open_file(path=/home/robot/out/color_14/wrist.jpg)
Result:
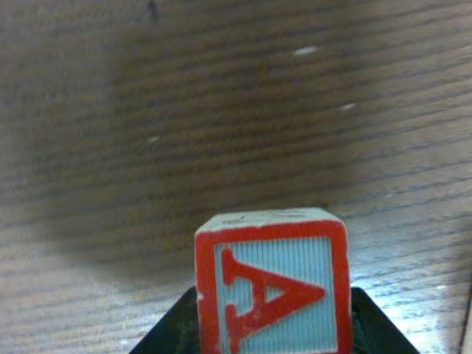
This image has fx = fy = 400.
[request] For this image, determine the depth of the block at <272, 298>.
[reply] 7.7 cm
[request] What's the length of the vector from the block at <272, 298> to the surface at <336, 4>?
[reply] 7.1 cm
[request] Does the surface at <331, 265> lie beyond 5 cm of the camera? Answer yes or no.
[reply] yes
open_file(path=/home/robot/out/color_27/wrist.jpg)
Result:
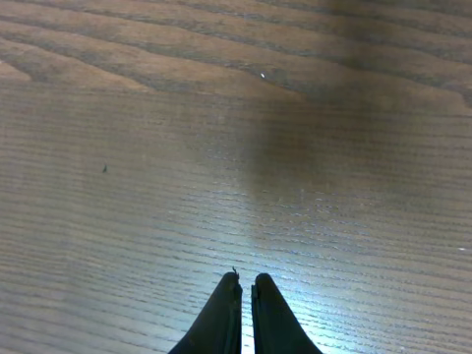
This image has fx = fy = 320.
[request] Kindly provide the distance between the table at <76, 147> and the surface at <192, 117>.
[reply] 7.2 cm
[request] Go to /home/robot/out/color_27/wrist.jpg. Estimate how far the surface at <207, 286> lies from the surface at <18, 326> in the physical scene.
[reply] 12.0 cm
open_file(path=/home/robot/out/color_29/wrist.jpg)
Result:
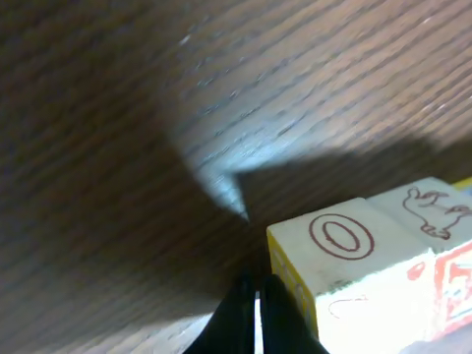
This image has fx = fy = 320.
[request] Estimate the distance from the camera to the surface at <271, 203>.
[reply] 8.7 cm
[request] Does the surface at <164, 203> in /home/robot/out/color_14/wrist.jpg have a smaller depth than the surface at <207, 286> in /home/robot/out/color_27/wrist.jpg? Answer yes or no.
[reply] yes
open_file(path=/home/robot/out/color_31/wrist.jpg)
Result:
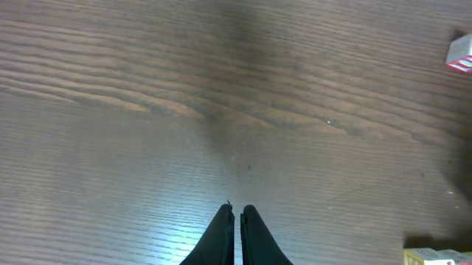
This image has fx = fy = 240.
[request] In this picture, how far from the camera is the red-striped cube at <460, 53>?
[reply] 27.0 cm
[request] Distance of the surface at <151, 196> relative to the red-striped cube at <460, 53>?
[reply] 37.9 cm
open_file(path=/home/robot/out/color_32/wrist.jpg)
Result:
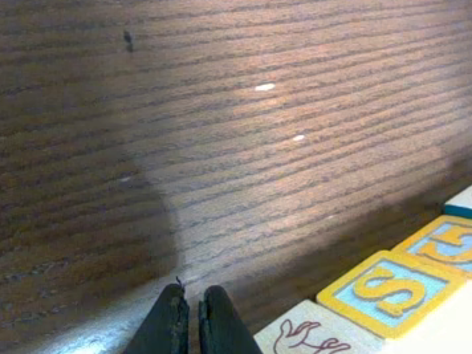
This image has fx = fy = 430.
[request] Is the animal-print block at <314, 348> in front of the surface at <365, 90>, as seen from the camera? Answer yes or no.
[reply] yes
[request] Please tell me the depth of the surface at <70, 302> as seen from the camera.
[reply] 9.6 cm
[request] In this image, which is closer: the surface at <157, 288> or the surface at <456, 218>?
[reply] the surface at <157, 288>
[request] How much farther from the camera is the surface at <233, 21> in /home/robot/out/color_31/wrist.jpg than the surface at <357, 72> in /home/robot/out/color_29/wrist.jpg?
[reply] 19.4 cm
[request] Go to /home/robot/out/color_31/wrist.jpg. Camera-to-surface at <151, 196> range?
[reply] 25.0 cm
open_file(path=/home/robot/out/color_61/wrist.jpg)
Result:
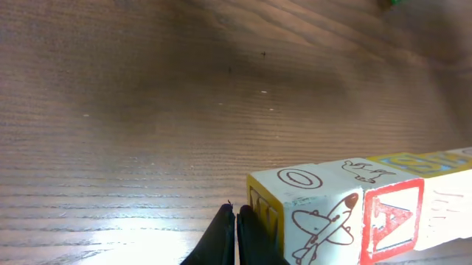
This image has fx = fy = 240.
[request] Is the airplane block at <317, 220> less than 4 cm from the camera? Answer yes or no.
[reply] no
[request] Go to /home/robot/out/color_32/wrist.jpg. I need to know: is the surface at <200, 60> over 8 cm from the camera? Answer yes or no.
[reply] yes
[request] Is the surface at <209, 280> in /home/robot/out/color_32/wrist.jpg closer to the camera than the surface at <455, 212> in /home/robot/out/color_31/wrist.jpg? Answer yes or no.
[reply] yes
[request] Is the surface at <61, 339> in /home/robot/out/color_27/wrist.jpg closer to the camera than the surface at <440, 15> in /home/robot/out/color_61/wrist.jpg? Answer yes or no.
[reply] yes
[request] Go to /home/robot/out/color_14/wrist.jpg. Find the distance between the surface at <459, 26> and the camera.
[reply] 9.5 cm
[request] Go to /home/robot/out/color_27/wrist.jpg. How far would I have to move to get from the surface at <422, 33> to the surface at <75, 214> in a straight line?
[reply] 21.3 cm
